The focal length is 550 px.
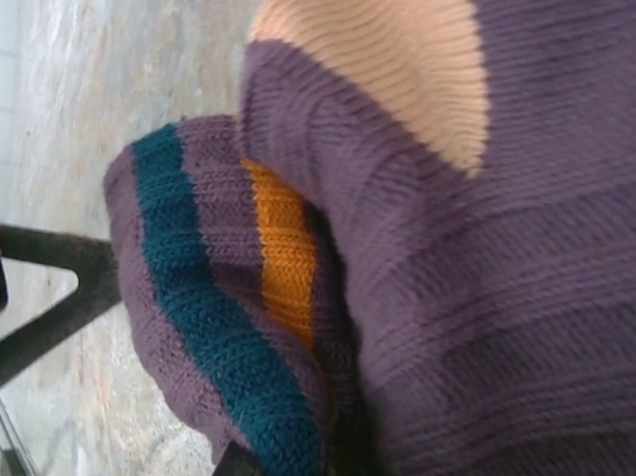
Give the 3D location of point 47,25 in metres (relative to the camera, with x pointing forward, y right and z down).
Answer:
(0.444, -0.226, -0.177)

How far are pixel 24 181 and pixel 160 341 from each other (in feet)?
1.572

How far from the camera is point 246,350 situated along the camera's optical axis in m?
0.087

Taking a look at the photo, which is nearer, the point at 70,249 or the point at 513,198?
the point at 513,198

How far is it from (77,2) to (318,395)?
0.356 meters

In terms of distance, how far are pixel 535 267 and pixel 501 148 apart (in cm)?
1.8

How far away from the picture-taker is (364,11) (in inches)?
3.53

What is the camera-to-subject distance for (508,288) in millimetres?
78

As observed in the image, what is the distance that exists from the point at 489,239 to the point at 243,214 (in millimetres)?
44

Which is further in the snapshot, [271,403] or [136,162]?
[136,162]

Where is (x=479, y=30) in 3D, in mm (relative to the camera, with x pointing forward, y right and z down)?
(79, 22, -29)

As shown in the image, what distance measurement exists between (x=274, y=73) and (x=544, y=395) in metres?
0.062

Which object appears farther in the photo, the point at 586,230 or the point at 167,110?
the point at 167,110

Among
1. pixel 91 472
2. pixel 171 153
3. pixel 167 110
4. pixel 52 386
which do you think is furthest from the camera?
pixel 52 386

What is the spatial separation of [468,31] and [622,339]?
4.6 centimetres

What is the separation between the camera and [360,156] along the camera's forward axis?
0.282 feet

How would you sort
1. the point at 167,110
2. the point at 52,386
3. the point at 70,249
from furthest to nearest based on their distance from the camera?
the point at 52,386, the point at 167,110, the point at 70,249

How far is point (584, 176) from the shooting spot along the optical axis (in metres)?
0.072

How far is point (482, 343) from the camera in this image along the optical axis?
7.9 centimetres

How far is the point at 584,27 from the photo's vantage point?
7.3 cm

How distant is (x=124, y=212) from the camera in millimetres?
106

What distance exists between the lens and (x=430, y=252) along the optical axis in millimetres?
82

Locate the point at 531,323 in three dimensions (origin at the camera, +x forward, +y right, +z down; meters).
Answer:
(0.076, 0.029, 0.012)
